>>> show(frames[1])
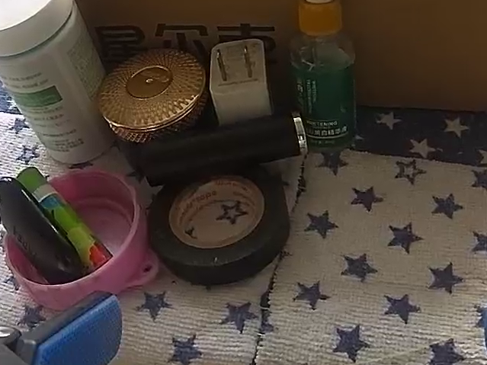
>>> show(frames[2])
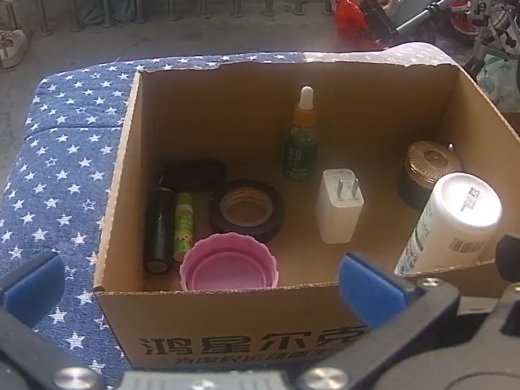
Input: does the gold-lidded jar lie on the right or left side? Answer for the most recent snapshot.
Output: Right.
